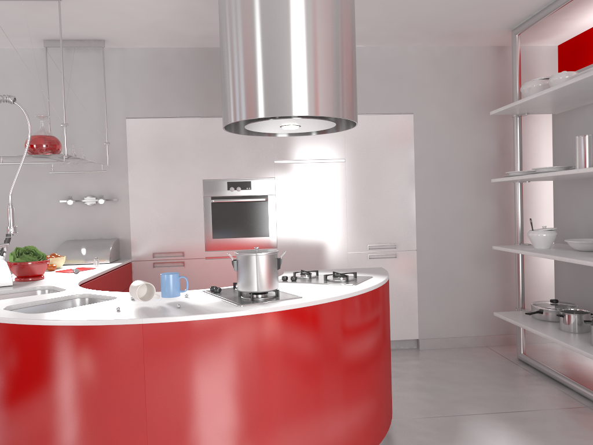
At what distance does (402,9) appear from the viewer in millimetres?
3531

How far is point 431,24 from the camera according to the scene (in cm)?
385

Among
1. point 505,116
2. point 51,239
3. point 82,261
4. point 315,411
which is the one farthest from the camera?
point 505,116

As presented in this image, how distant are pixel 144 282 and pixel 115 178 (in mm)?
2340

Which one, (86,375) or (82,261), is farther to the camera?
(82,261)

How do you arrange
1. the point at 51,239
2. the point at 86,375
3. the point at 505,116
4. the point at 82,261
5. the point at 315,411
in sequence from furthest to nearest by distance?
1. the point at 505,116
2. the point at 51,239
3. the point at 82,261
4. the point at 315,411
5. the point at 86,375

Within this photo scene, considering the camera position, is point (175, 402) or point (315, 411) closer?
point (175, 402)

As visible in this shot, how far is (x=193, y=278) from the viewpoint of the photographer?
4268mm

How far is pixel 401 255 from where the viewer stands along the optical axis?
4412 mm

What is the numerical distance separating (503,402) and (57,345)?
2.65 meters

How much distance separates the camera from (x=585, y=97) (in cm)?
331

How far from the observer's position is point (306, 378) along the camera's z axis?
211 cm

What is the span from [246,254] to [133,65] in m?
2.73

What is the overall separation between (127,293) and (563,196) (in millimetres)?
3289

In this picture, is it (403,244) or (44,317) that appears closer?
(44,317)

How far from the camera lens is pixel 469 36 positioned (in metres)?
4.15

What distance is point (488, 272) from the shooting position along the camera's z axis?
4.48m

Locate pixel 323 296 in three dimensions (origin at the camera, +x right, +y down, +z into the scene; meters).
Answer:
(0.12, 0.32, 2.22)

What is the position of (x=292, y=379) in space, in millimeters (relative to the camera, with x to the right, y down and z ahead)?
(-15, 632, 2072)

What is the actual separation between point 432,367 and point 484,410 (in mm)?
842

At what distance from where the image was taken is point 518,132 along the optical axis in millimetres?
3983

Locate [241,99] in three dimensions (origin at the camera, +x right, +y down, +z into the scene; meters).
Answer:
(-0.24, -0.53, 2.22)

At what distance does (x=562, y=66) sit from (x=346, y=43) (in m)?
3.04
